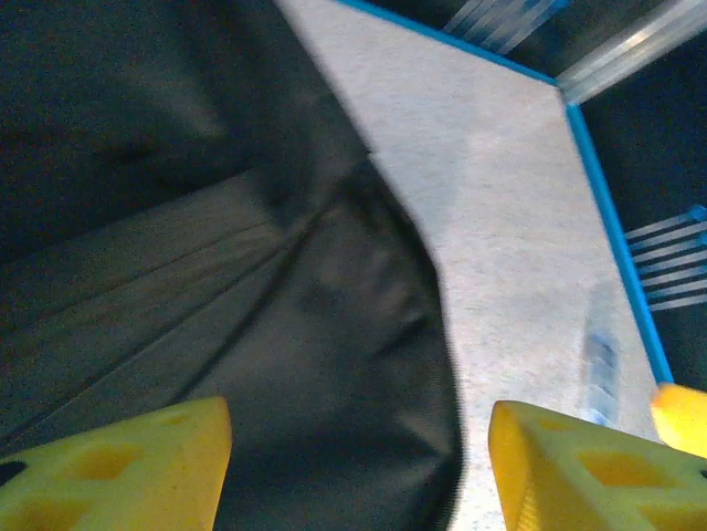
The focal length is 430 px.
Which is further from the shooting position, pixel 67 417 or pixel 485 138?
pixel 485 138

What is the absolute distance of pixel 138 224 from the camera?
198 mm

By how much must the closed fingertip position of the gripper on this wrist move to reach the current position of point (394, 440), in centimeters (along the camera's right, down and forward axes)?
(2.2, 6.4, 14.8)

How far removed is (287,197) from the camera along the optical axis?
25.1cm

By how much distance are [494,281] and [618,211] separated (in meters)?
0.363

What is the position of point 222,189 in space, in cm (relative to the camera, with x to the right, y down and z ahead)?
(-6.9, -3.9, 22.5)

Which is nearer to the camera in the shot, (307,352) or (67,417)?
(67,417)

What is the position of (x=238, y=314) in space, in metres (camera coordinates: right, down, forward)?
(-0.059, 0.026, 0.221)

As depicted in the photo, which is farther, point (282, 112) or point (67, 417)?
point (282, 112)

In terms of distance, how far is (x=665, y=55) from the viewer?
1.938 feet

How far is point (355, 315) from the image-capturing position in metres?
0.251

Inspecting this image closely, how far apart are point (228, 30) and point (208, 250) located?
0.125m

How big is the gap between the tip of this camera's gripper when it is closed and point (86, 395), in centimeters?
14.3

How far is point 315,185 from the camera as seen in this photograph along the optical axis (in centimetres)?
25.7

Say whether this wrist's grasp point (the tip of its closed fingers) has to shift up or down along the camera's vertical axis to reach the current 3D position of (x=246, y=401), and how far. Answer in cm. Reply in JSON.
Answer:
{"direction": "down", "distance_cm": 3.2}

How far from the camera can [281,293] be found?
9.32 inches

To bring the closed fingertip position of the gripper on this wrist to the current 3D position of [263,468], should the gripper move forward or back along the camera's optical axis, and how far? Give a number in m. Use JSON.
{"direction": "forward", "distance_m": 0.108}

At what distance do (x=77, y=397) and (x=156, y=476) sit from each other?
145mm

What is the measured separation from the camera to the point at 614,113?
2.124 ft

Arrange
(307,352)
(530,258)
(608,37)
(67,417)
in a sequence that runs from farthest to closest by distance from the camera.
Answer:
(608,37) > (530,258) > (307,352) > (67,417)

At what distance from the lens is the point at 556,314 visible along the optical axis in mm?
468

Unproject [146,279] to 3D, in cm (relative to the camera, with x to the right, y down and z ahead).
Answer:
(-9.8, 0.7, 20.2)

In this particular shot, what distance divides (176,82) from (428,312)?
0.187 metres

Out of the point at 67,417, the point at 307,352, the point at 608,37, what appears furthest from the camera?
the point at 608,37

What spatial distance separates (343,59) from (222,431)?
38.2 cm

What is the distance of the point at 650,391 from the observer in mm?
537

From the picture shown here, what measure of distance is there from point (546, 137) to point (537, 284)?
9.28 inches
